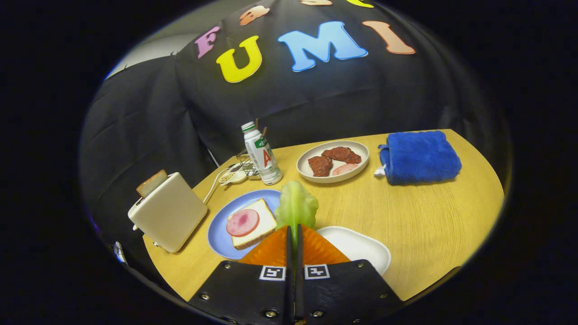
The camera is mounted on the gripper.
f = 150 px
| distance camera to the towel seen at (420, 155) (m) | 0.220 |
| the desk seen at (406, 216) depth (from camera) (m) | 0.180 |
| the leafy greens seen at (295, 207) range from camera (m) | 0.152 |
